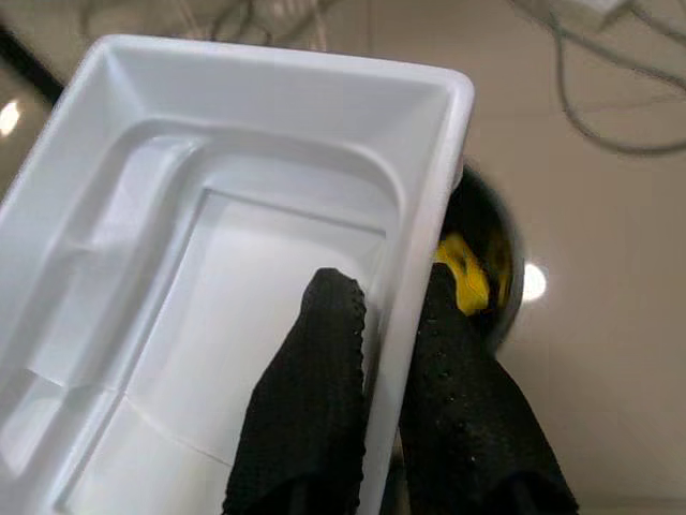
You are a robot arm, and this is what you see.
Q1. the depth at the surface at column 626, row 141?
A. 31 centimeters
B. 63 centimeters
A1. B.

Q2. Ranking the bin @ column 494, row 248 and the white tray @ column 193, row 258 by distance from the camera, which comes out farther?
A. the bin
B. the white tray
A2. A.

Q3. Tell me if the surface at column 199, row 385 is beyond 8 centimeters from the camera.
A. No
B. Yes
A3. B.

